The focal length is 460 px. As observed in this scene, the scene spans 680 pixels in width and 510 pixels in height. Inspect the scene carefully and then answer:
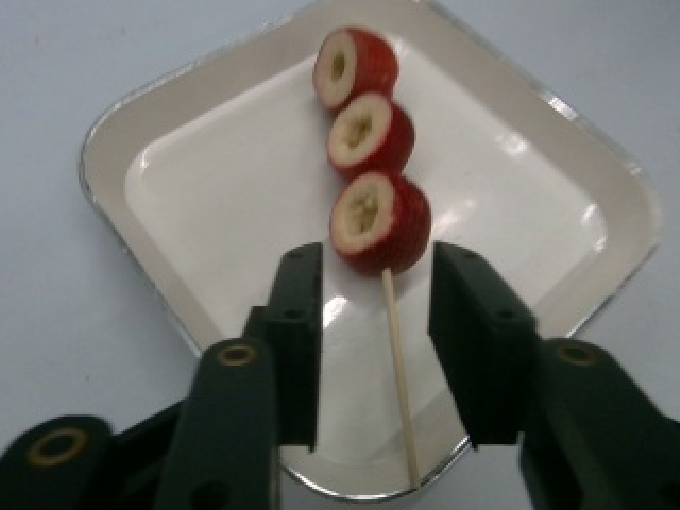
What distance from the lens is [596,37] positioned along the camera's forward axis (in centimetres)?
21.6

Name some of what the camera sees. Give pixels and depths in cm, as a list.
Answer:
- skewer [400, 372]: 13.5 cm
- white tray [143, 117]: 15.9 cm

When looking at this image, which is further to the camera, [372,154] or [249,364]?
[372,154]

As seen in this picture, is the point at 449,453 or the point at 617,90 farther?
the point at 617,90

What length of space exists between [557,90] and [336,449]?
17.2 centimetres

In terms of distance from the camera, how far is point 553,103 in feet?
0.557

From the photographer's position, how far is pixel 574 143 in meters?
0.169

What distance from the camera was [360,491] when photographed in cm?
11.2

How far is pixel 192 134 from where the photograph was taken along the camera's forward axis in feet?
0.558

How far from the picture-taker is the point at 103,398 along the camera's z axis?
0.131 m

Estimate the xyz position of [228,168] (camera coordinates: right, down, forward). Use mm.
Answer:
(-40, -31, 165)

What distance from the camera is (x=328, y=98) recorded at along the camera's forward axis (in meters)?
0.167

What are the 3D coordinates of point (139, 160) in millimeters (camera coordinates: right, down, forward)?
(-72, -34, 163)

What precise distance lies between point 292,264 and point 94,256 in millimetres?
90

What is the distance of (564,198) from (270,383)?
0.147 metres

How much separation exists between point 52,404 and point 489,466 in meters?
0.126

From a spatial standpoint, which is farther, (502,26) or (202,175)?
(502,26)

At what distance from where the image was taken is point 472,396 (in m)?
0.076
